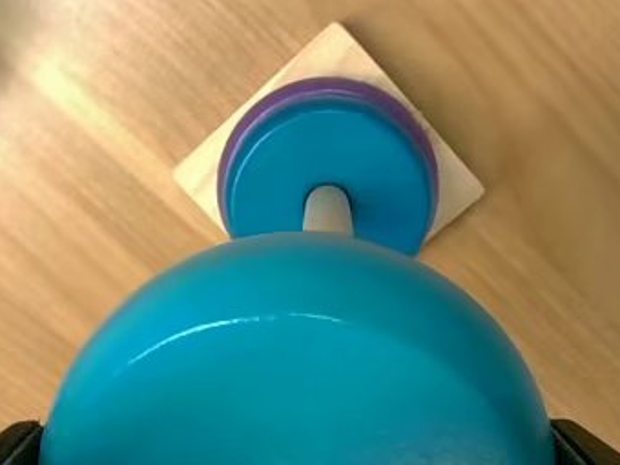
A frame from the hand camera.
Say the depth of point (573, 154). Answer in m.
Maybe 0.279m.
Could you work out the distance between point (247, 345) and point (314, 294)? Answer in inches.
About 0.4in, straight-line.
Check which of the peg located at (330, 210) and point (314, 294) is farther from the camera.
The peg located at (330, 210), by depth.
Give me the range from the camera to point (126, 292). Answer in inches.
11.6in.
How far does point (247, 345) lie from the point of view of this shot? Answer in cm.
Approximately 7.5cm.
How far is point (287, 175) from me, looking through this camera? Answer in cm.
22.2cm, roughly.
